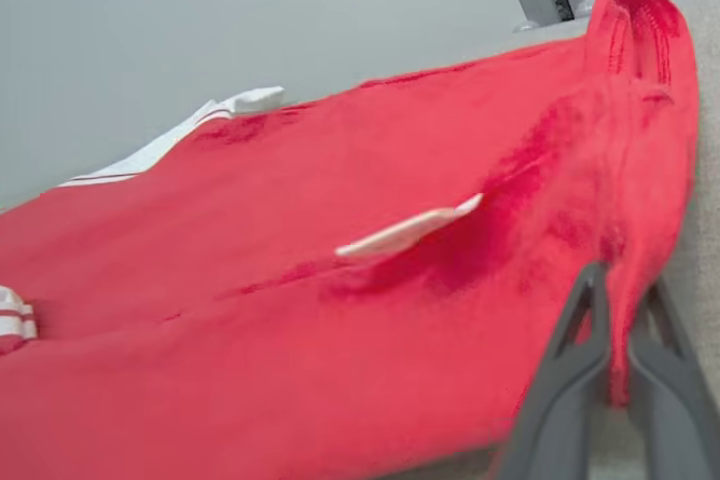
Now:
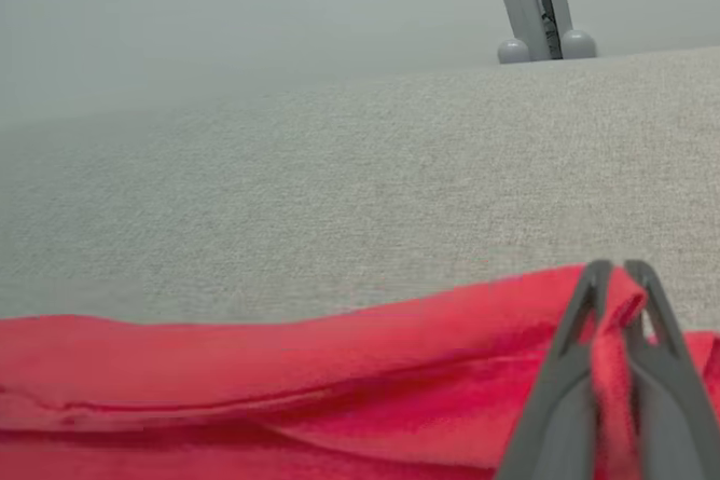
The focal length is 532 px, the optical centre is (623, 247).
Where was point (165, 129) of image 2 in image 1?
hidden
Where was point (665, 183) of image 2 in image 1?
[704, 114]
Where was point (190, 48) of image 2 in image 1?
[216, 80]
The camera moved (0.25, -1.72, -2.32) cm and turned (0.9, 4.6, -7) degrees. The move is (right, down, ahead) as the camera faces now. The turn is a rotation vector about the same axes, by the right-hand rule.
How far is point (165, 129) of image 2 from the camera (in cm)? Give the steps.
In image 1: hidden, so can't triangulate
Depth by eye ≈ 34.6 cm
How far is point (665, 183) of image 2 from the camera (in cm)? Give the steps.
In image 1: (704, 114)
Lens distortion: small
With the camera's turn undone = (704, 114) rotated by (-0.9, -4.6, 7) degrees = (675, 132)
Disparity in y = 132 - 183 = -51 px
Pixels from centre = 132 - 247 = -115 px
Depth = (focal length · move down - pixels from centre · move ahead) / disparity = (532 · (-1.72) - (-115) · (-2.32)) / (-51) = (-915.04 - 266.8) / (-51) = -1181.84 / (-51) = 23.2 cm
